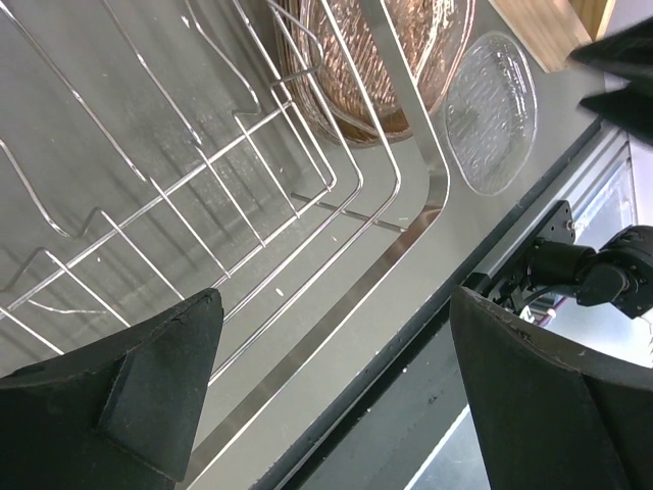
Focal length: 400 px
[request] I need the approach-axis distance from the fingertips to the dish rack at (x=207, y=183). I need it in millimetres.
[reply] I'd say 113 millimetres.
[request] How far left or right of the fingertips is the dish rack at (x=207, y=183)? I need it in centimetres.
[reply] 8.2 centimetres to the left, more or less.
